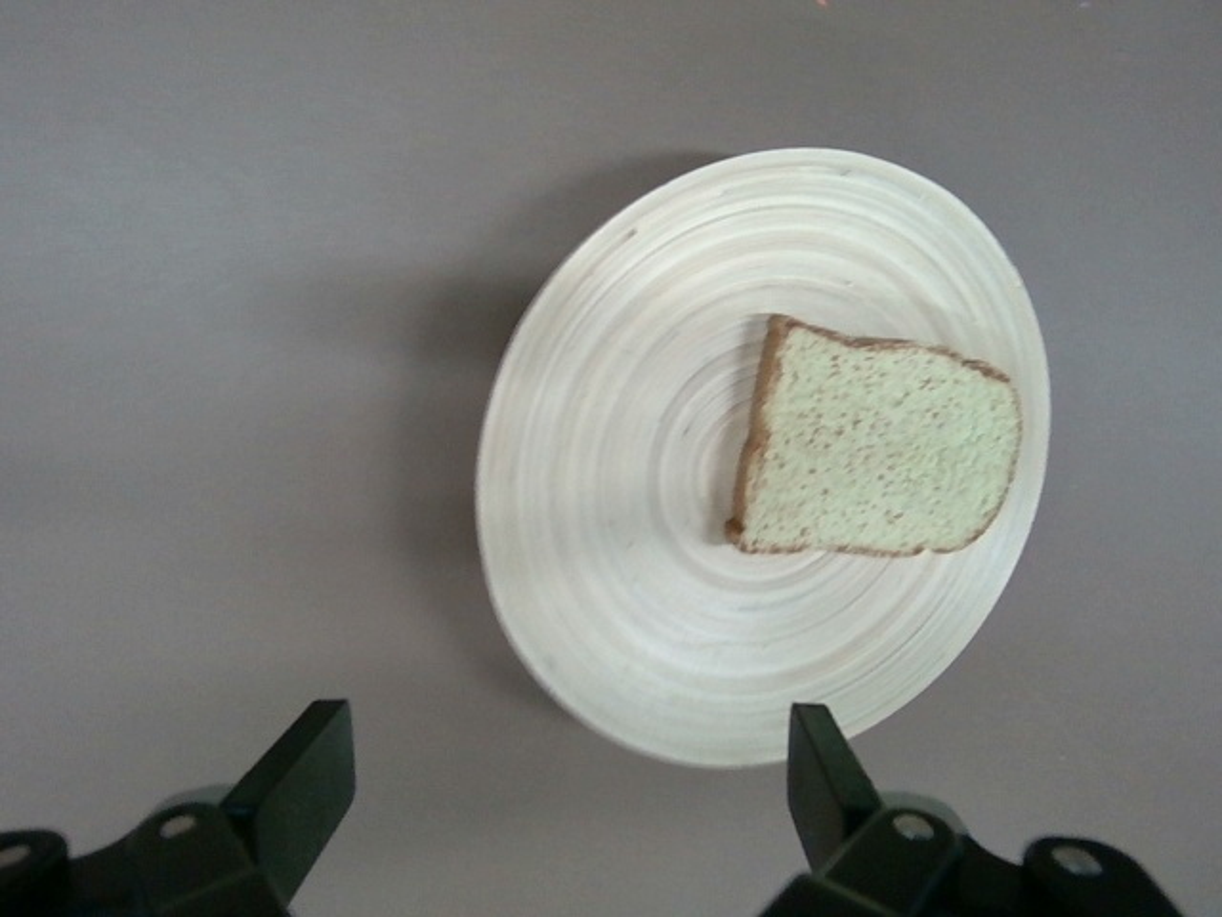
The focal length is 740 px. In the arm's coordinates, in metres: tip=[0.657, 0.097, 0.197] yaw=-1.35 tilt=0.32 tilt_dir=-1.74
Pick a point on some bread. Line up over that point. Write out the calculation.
Bread: at (881, 449)
Going straight down, the gripper lands at: (482, 540)
Error right in the image: about 0.201 m
Error up in the image: about 0.024 m
Image right, in the arm's axes = (cos(yaw), sin(yaw)) = (cos(-1.35), sin(-1.35)) = (0.219, -0.976)
Image up, in the arm's axes = (-sin(yaw), cos(yaw)) = (0.976, 0.219)
Move = error right * image right + error up * image up = 0.201 * (0.219, -0.976) + 0.024 * (0.976, 0.219) = (0.067, -0.191) m
New position = tip + move = (0.657, 0.097) + (0.067, -0.191) = (0.724, -0.094) m
Distance to move = sqrt(0.067^2 + (-0.191)^2) = 0.202 m
Lined up before the move (within 0.02 m)? 0.202 >= 0.02, so no
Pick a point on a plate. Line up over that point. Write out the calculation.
Plate: at (676, 640)
Going straight down, the gripper lands at: (482, 540)
Error right in the image: about 0.099 m
Error up in the image: about -0.072 m
Image right, in the arm's axes = (cos(yaw), sin(yaw)) = (cos(-1.35), sin(-1.35)) = (0.219, -0.976)
Image up, in the arm's axes = (-sin(yaw), cos(yaw)) = (0.976, 0.219)
Move = error right * image right + error up * image up = 0.099 * (0.219, -0.976) + (-0.072) * (0.976, 0.219) = (-0.049, -0.112) m
New position = tip + move = (0.657, 0.097) + (-0.049, -0.112) = (0.608, -0.015) m
Distance to move = sqrt((-0.049)^2 + (-0.112)^2) = 0.122 m
Lined up before the move (within 0.02 m)? 0.122 >= 0.02, so no
